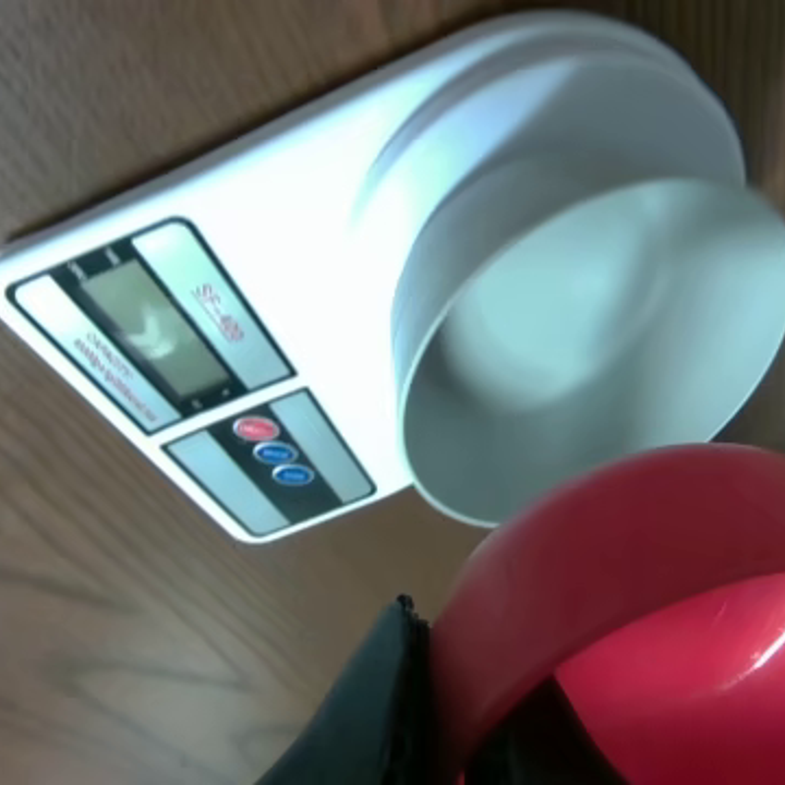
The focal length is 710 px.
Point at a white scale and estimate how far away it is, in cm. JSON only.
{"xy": [236, 304], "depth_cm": 21.0}
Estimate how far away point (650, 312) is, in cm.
23.9
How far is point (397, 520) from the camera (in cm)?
34.0
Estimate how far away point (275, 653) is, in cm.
37.8
